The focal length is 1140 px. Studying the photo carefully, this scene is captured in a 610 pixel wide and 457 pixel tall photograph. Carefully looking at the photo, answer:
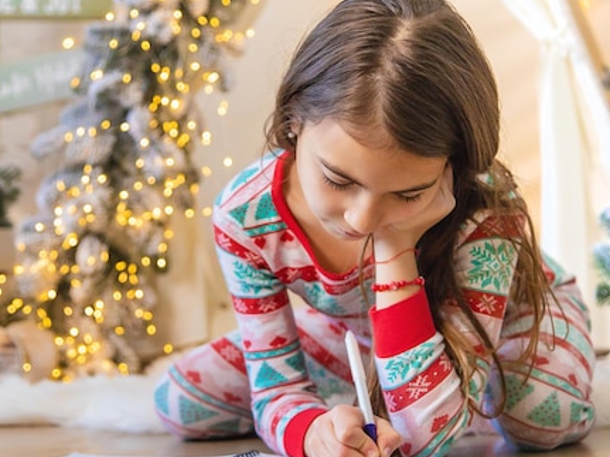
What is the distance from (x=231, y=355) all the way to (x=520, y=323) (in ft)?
1.27

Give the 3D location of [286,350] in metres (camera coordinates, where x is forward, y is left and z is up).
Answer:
(1.26, 0.02, -0.13)

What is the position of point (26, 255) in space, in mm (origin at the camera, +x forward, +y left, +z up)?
(2364, 575, -55)

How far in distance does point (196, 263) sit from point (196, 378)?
1.15 metres

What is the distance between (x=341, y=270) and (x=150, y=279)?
1.35 metres

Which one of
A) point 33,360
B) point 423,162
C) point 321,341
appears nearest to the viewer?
point 423,162

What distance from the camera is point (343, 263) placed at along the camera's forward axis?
126cm

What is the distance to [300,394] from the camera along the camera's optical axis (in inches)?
49.2

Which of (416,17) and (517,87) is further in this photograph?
(517,87)

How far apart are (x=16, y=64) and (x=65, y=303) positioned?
28.4 inches

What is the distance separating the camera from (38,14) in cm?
283

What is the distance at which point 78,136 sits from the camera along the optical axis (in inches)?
94.7

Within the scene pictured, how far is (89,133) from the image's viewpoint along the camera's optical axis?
2395mm

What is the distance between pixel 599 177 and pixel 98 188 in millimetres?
1146

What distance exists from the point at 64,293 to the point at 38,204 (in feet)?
0.64

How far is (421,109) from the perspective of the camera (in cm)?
100

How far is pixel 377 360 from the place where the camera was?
3.82 ft

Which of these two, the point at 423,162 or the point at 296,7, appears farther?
the point at 296,7

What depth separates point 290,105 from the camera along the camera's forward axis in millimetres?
1086

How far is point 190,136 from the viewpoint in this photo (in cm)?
252

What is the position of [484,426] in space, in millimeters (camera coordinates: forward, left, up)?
(1558, -245, -270)

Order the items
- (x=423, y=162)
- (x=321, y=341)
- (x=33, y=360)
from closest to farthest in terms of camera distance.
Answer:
(x=423, y=162) < (x=321, y=341) < (x=33, y=360)

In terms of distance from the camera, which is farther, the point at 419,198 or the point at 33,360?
the point at 33,360
